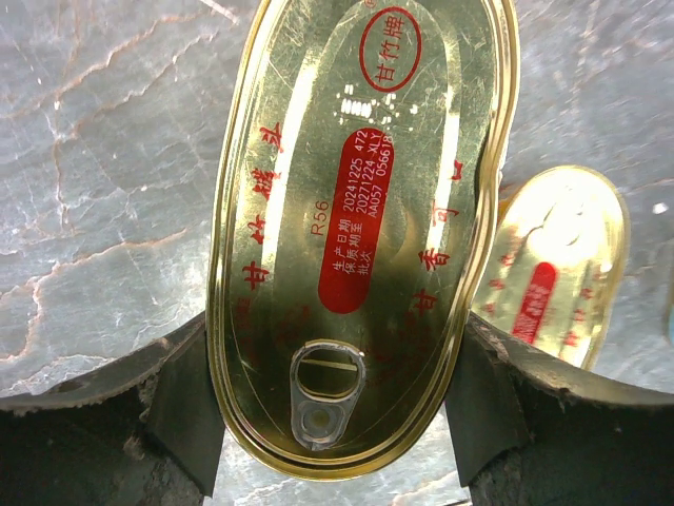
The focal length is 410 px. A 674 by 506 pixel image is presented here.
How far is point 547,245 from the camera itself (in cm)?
20.1

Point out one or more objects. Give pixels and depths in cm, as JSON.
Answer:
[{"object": "oval tin", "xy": [348, 233], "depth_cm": 10.9}]

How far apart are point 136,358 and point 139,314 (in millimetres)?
136

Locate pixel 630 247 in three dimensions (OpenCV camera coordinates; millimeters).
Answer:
(178, -3, 253)

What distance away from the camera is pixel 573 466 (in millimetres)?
60

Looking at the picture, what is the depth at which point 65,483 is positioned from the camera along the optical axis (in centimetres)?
6.1

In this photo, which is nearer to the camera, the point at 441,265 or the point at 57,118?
the point at 441,265

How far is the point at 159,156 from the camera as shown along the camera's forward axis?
0.214 m

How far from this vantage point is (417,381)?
0.369ft

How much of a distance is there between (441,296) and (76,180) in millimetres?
197

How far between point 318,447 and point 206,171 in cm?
15.8

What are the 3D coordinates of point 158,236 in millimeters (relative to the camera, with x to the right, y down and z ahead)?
(-97, -8, 215)

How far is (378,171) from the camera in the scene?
10.6cm

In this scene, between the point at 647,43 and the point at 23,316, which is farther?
the point at 647,43

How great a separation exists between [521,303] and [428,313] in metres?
0.111

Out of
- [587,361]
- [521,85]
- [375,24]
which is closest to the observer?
[375,24]

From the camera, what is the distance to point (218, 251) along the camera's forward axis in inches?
4.14

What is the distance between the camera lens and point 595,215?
7.95 inches
